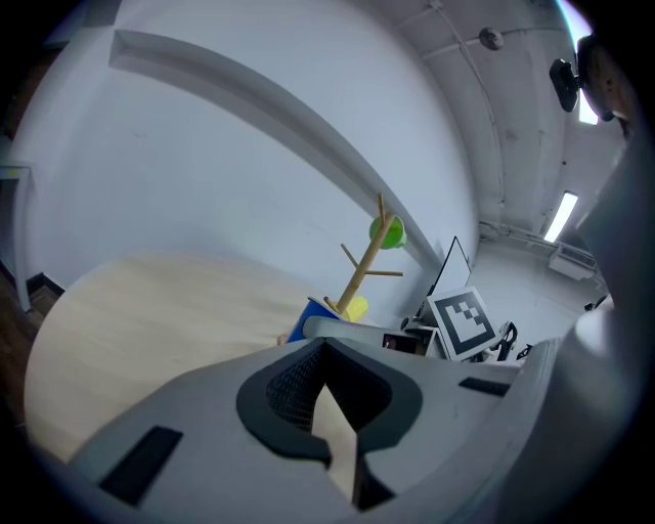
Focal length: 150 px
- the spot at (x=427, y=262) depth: 170.2 centimetres
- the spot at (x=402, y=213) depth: 106.2 centimetres
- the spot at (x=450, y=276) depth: 145.7 centimetres
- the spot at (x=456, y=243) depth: 133.3 centimetres
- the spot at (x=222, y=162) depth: 55.0 centimetres
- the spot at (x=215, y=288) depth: 35.3 centimetres
